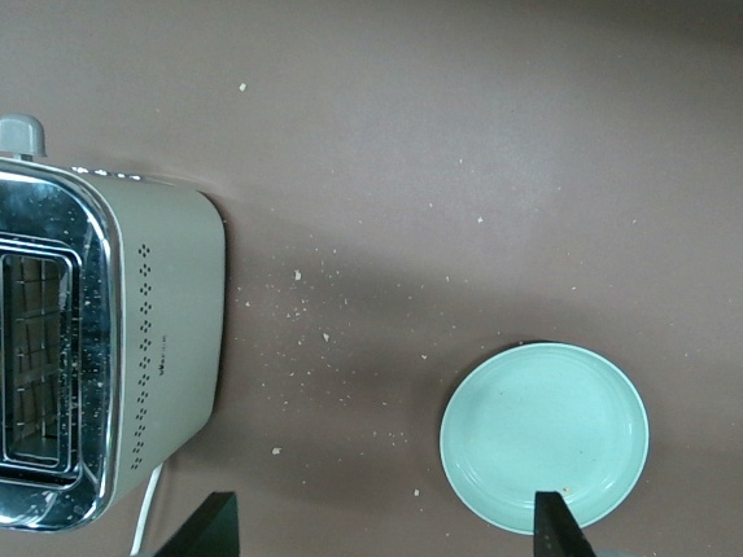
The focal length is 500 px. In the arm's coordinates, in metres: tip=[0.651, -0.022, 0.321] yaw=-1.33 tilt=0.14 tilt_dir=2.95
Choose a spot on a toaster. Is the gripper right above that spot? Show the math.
Toaster: pixel (113, 255)
Where the gripper would land: (427, 305)
Gap right in the picture ≈ -0.186 m
Gap up in the picture ≈ 0.068 m
Picture right, in the arm's axes = (cos(yaw), sin(yaw)) = (cos(-1.33), sin(-1.33)) = (0.238, -0.971)
Picture up, in the arm's axes = (-sin(yaw), cos(yaw)) = (0.971, 0.238)
Move = gap right · picture right + gap up · picture up = -0.186 · (0.238, -0.971) + 0.068 · (0.971, 0.238) = (0.022, 0.197) m
Target = tip + move = (0.651, -0.022) + (0.022, 0.197) = (0.673, 0.175) m
Length of the move = √(0.022² + 0.197²) = 0.198 m
Lined up (within 0.02 m)? 0.198 ≥ 0.02, so no
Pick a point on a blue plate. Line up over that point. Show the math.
Blue plate: pixel (546, 417)
Where the gripper would land: (427, 305)
Gap right in the picture ≈ 0.116 m
Gap up in the picture ≈ -0.113 m
Picture right, in the arm's axes = (cos(yaw), sin(yaw)) = (cos(-1.33), sin(-1.33)) = (0.238, -0.971)
Picture up, in the arm's axes = (-sin(yaw), cos(yaw)) = (0.971, 0.238)
Move = gap right · picture right + gap up · picture up = 0.116 · (0.238, -0.971) + (-0.113) · (0.971, 0.238) = (-0.082, -0.140) m
Target = tip + move = (0.651, -0.022) + (-0.082, -0.140) = (0.569, -0.162) m
Length of the move = √((-0.082)² + (-0.140)²) = 0.162 m
Lined up already (within 0.02 m)? 0.162 ≥ 0.02, so no
